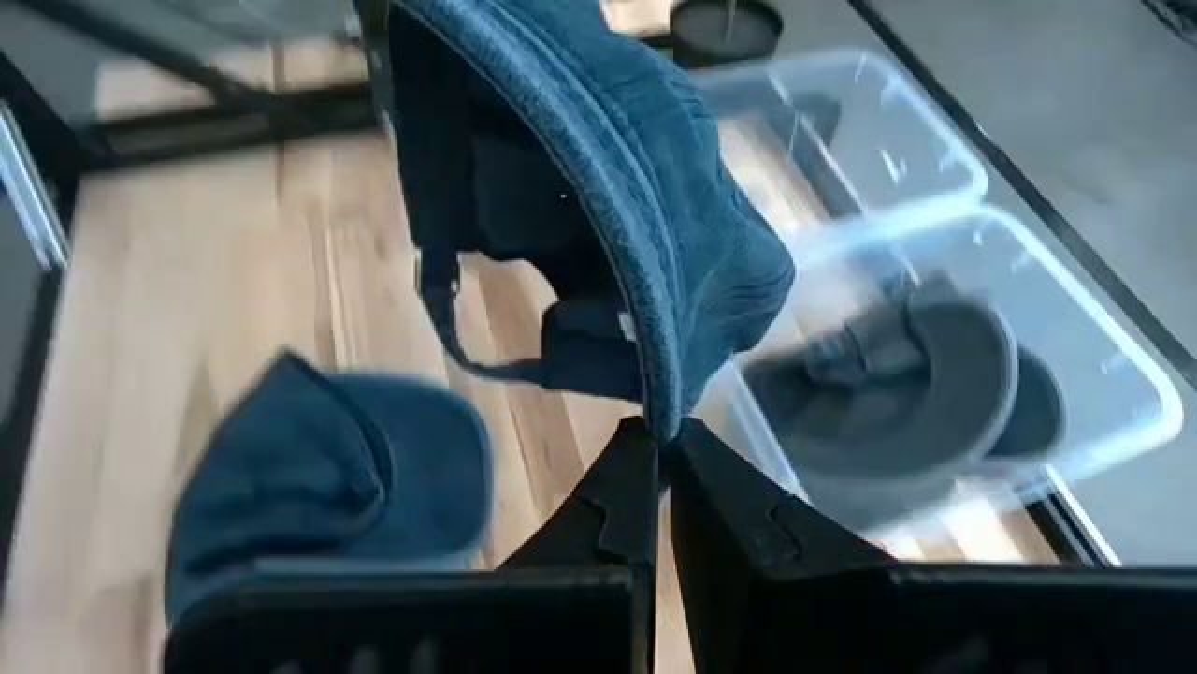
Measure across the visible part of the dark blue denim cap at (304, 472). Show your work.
Physical size: about 21.8 cm
Edge pixels: (180, 496), (487, 439)
Size in the image = sqrt((487 - 180)^2 + (496 - 439)^2) = 312 px
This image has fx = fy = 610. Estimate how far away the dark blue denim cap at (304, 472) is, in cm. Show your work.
Depth = focal length * physical size / size in the image = 610 * 21.8 / 312 = 42.6 cm
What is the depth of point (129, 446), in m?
0.47
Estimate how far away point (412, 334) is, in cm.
53.4
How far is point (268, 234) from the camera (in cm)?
58.8
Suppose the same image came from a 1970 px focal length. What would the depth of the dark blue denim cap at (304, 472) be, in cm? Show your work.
Depth = focal length * physical size / size in the image = 1970 * 21.8 / 312 = 137.6 cm
